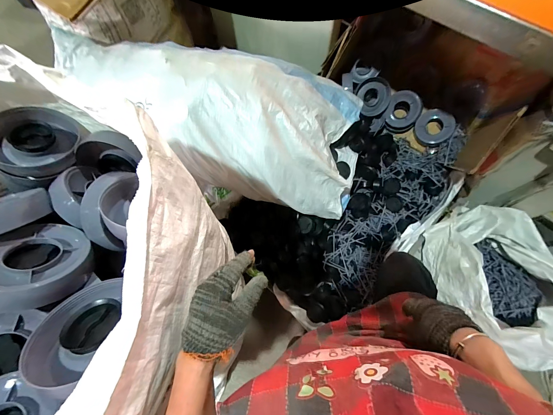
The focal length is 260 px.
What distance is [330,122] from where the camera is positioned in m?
0.972

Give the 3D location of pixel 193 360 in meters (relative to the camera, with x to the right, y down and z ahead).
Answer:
(-0.097, 0.178, 0.297)

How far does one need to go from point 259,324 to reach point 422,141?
113.6 cm

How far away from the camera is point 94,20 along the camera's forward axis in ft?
3.515

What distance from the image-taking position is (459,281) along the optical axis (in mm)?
971

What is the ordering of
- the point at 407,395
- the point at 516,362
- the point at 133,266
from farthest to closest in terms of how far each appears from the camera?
the point at 516,362
the point at 133,266
the point at 407,395

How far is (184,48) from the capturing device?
34.44 inches

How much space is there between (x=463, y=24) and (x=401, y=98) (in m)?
0.466

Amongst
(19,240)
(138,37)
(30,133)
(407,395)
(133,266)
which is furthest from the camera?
(138,37)

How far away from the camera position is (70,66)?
37.29 inches

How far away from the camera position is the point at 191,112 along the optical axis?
0.823 meters

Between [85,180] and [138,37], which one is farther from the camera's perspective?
[138,37]

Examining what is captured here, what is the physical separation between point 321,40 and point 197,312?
1.269 meters

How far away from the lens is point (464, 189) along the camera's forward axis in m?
1.134

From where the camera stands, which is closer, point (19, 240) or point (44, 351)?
point (44, 351)

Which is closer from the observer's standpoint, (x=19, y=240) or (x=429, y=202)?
(x=19, y=240)

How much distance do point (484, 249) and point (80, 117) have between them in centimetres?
153.4

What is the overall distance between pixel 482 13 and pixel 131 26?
4.300 ft

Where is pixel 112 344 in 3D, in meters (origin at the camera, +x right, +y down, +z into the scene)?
(-0.167, 0.140, 0.262)

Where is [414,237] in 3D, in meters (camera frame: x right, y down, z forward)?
(0.573, 0.124, 1.063)

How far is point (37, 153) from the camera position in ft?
1.719

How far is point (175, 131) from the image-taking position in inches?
33.17

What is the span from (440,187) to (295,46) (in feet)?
3.140
